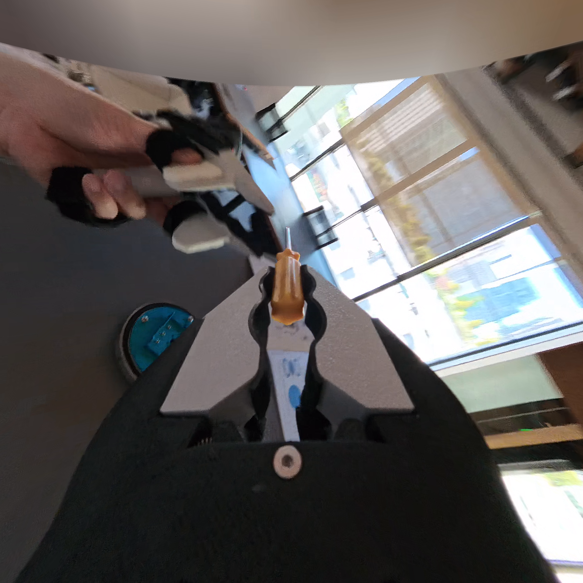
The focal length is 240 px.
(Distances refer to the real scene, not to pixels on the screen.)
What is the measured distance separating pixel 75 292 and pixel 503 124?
13.392ft

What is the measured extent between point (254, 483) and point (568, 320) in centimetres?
389.0

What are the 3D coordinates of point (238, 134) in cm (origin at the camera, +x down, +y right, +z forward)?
(-21.1, -7.2, 32.9)

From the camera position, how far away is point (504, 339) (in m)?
2.86

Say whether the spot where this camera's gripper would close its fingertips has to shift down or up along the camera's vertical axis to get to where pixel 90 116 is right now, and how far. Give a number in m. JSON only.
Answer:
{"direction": "up", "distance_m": 0.096}

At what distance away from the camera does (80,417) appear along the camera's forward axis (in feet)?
0.60

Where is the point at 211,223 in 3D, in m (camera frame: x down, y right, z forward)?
(-0.063, -0.074, 0.226)

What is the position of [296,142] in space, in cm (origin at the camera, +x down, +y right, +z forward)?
(-272.5, 9.7, 448.5)

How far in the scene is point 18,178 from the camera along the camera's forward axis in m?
0.22

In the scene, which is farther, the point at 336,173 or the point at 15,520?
the point at 336,173

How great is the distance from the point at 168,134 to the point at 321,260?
90.89 inches

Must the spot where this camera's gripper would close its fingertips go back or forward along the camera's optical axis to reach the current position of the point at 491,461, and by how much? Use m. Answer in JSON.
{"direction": "back", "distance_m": 0.099}

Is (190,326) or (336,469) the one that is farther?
(190,326)

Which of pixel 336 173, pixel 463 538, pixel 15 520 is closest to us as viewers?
pixel 463 538

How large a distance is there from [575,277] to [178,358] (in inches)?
148.03

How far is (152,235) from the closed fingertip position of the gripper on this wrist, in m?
0.24

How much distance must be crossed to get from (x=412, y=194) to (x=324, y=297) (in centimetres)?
392.0

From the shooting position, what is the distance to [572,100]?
1997mm

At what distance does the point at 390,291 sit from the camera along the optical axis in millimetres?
3509

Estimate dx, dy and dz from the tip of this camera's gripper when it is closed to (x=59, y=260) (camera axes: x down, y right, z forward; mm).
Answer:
(-14, -204, 63)

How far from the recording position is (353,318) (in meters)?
0.10

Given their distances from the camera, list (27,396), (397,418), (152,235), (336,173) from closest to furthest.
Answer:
(397,418), (27,396), (152,235), (336,173)

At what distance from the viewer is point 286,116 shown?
179.44 inches

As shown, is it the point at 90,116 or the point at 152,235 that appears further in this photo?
the point at 152,235

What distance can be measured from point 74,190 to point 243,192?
0.363 feet

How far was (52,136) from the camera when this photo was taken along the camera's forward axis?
15.8cm

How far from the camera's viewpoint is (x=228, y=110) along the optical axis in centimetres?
207.3
